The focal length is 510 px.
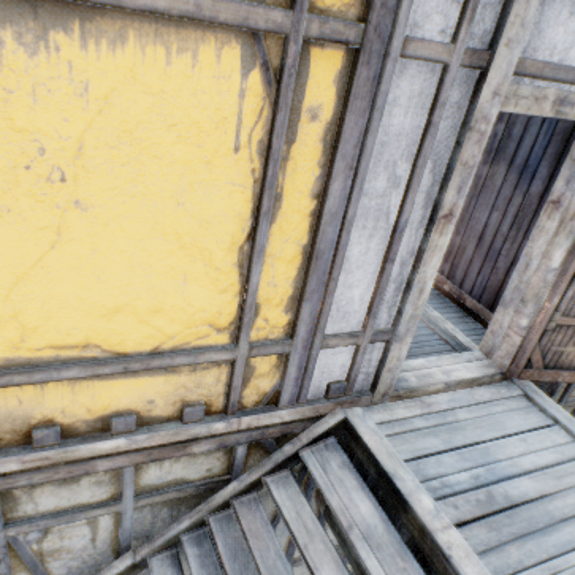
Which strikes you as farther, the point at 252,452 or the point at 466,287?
the point at 466,287

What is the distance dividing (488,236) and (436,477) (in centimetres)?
294

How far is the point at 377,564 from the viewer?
113 inches

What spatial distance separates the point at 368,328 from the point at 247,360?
0.86 metres

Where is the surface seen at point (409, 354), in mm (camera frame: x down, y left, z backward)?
(626, -1116, -4708)

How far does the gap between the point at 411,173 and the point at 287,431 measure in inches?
75.7

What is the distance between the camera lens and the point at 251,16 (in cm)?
215

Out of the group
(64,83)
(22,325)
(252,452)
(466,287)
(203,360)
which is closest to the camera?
(64,83)

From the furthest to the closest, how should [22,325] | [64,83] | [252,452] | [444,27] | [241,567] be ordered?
[252,452] > [241,567] > [444,27] > [22,325] > [64,83]

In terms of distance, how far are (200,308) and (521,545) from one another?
231cm

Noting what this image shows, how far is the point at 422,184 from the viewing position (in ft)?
10.00

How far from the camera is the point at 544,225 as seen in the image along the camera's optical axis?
4.04 m

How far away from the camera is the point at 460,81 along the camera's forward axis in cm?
280

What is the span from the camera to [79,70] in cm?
201

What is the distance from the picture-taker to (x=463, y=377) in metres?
4.23

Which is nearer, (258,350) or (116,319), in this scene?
(116,319)

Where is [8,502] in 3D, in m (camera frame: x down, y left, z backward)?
(1.29, 1.66, -2.90)

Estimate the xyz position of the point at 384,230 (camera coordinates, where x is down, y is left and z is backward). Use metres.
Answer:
(-0.34, -0.58, -3.10)

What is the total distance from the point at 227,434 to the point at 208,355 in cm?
68

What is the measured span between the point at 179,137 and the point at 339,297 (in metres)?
1.44

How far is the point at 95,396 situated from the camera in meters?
2.82

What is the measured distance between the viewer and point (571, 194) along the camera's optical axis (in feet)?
12.6

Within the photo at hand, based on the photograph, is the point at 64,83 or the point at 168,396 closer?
the point at 64,83
